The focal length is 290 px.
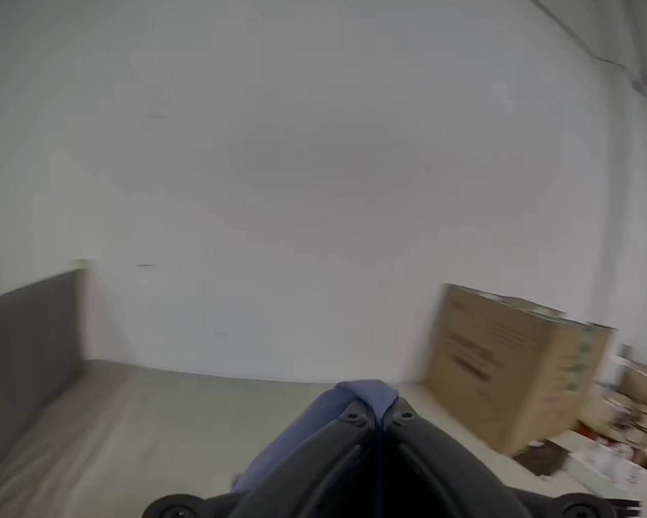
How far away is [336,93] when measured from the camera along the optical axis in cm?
104.2

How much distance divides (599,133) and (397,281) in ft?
6.519

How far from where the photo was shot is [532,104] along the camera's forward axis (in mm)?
1214

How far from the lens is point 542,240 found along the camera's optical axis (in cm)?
132.3

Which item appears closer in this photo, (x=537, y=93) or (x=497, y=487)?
(x=497, y=487)

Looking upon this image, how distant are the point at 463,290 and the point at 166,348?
1.217 meters

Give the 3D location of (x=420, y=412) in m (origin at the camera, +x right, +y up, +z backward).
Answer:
(0.364, -0.602, -0.983)

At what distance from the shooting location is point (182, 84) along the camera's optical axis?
0.921 meters

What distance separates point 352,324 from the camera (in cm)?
115.2

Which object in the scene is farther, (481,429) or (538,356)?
(481,429)

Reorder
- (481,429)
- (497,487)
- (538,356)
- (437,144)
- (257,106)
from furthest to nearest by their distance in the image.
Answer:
(437,144) → (257,106) → (481,429) → (538,356) → (497,487)

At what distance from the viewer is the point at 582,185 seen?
4.424 ft

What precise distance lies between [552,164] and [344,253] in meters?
1.365

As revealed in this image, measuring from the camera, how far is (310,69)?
1.011 metres

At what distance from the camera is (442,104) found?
1130 millimetres

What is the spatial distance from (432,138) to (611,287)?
1.953 m

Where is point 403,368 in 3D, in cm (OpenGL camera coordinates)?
(35.8, -50.4, -123.3)

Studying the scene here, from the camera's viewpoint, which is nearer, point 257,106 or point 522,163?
point 257,106

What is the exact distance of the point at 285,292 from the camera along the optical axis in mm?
1082

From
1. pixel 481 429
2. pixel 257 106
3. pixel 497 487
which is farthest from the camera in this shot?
pixel 257 106

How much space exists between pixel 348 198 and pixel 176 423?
0.979 m

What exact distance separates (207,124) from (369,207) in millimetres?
699

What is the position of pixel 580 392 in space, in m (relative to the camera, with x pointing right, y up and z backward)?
(0.977, -0.514, -0.730)
